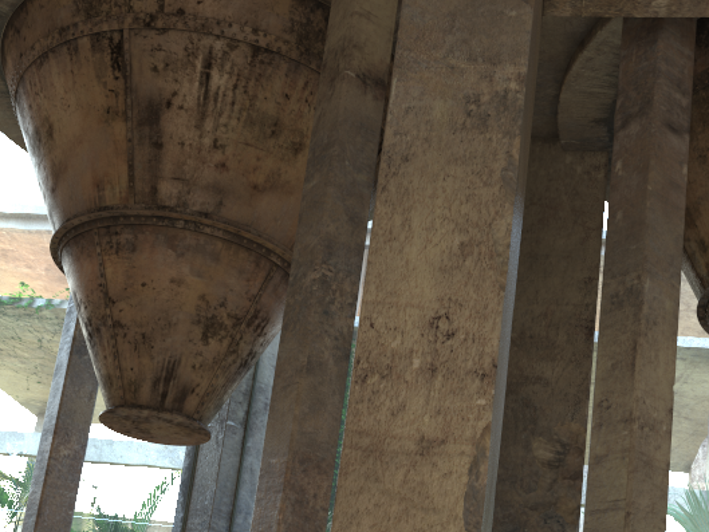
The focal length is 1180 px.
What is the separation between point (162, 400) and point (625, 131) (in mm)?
3493

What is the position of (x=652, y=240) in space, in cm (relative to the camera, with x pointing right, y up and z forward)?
(167, 13, 684)

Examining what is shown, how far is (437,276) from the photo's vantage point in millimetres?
5323

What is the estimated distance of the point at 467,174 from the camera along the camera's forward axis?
5528 mm

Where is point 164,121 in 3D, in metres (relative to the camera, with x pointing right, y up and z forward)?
(-1.28, 0.95, 8.12)

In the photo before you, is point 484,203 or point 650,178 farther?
point 650,178

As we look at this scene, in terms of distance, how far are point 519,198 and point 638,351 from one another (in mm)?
1218

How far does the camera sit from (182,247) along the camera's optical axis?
813cm

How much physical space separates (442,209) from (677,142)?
92.3 inches

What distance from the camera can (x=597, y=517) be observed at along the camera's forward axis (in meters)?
6.30

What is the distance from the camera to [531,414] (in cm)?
864

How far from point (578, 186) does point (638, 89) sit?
2.09 m

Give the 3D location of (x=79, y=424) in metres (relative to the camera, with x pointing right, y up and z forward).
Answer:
(-2.40, -1.36, 10.12)

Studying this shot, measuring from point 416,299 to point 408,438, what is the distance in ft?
2.13

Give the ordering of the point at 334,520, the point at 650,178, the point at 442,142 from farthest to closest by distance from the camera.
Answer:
the point at 650,178
the point at 442,142
the point at 334,520

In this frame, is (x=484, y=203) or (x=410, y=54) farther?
(x=410, y=54)

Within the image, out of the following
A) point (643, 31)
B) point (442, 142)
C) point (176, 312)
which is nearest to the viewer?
point (442, 142)

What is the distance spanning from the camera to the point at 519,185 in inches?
231

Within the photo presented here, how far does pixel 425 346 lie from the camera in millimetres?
5186

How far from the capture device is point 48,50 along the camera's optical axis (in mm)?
8486

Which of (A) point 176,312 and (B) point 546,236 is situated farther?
(B) point 546,236

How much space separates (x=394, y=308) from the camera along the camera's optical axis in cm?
528

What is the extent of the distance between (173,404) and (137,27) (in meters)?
2.52
